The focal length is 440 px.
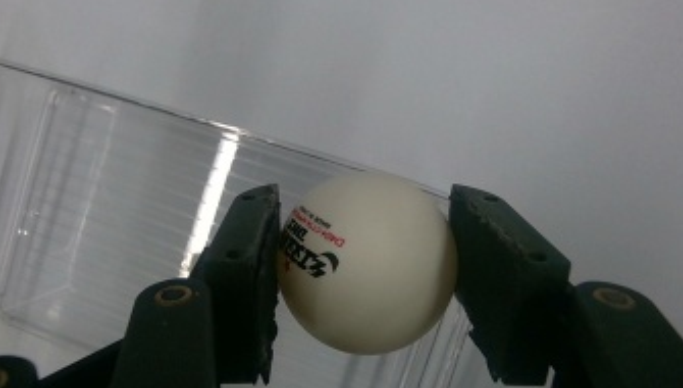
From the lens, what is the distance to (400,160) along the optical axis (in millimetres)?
245

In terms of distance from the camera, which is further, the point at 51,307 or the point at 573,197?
the point at 51,307

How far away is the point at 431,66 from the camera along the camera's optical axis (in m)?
0.241

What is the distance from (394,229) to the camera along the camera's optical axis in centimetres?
7.8

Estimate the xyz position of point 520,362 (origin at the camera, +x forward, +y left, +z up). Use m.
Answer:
(0.068, -0.027, -0.026)

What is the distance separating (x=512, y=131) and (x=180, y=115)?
0.613 ft

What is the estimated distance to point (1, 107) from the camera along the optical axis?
268 mm

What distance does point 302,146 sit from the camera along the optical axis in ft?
0.818

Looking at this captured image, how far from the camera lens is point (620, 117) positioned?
0.233 m

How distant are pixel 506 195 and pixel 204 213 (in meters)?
0.170

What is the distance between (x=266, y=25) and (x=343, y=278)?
0.210m

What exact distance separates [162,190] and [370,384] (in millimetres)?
165

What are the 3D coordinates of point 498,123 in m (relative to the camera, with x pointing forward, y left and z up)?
(0.239, -0.084, 0.038)

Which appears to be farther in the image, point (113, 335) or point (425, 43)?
point (113, 335)

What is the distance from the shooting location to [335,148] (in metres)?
0.248

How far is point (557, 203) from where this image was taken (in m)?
0.238

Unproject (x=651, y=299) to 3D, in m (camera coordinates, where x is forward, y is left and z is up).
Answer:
(0.236, -0.162, -0.055)

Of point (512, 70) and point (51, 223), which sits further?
point (51, 223)

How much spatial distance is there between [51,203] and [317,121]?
0.174 meters

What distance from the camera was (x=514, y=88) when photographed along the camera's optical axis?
238 mm

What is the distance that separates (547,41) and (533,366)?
0.699ft
